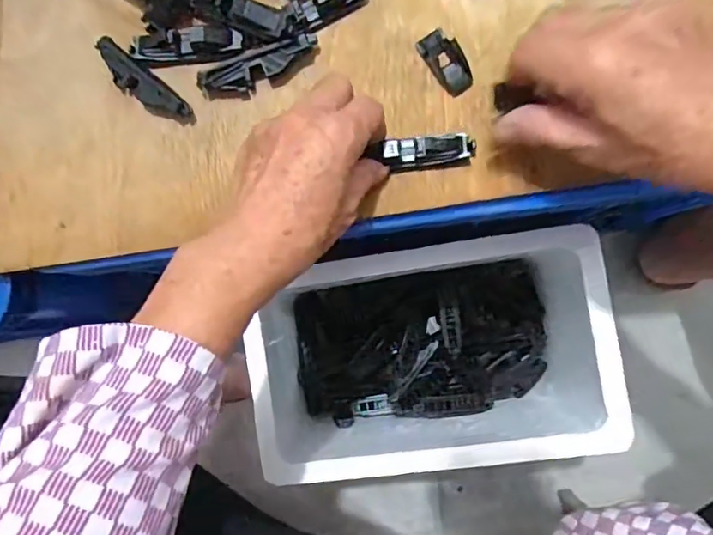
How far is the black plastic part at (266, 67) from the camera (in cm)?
35.3
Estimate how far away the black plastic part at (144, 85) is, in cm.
36.6
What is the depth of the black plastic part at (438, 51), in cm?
33.8
